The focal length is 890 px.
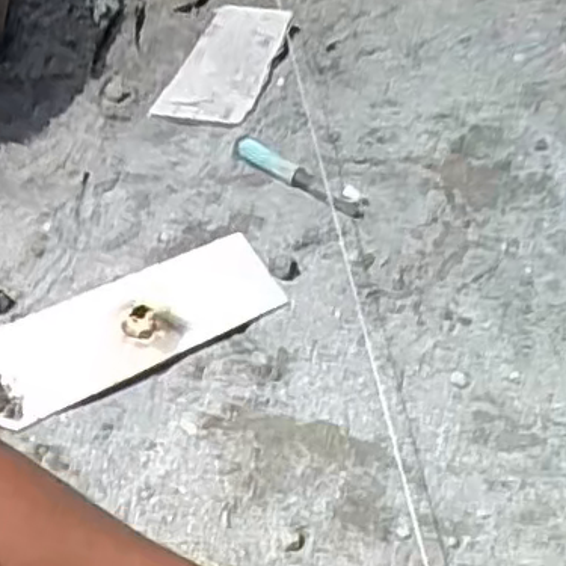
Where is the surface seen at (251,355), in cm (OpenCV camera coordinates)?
(-2.8, 6.4, 76.9)

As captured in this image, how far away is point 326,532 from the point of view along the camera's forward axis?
2.072 ft

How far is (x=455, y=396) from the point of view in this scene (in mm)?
739

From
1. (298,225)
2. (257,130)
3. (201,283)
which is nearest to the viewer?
(201,283)

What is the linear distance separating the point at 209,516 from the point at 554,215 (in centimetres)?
48.0

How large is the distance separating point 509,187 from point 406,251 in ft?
0.481

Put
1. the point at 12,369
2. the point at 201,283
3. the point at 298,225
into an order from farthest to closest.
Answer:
the point at 298,225
the point at 201,283
the point at 12,369

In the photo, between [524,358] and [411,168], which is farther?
[411,168]

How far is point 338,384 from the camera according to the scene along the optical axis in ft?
2.447

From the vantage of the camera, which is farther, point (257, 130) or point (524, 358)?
point (257, 130)

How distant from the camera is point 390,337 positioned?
786mm

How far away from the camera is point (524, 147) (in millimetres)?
970

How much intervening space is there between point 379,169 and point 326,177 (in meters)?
0.070

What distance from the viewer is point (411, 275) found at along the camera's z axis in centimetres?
84.5

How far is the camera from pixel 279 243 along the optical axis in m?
0.864

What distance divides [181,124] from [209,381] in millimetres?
385

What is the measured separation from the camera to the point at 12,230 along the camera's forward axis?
0.885 meters

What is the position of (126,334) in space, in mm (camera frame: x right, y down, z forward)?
(-137, 45, 764)

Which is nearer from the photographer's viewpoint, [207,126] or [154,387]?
[154,387]

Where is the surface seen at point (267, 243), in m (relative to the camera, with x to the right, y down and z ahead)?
(-0.015, -0.036, 0.860)

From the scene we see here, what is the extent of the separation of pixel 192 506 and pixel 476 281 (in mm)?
352

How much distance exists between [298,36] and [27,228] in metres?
0.432

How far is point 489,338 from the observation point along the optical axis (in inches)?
30.86
